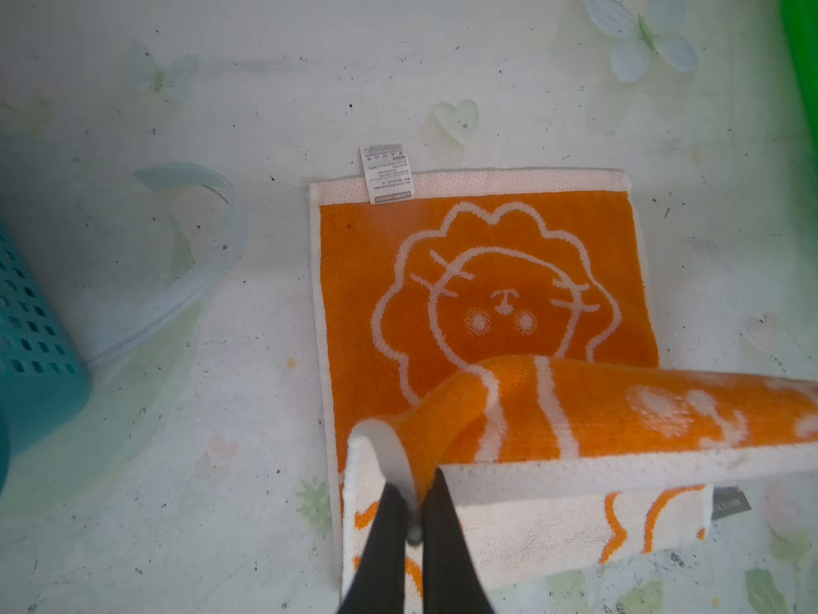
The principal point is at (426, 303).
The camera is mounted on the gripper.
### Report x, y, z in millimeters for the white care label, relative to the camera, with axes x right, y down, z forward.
(-21, -85, 234)

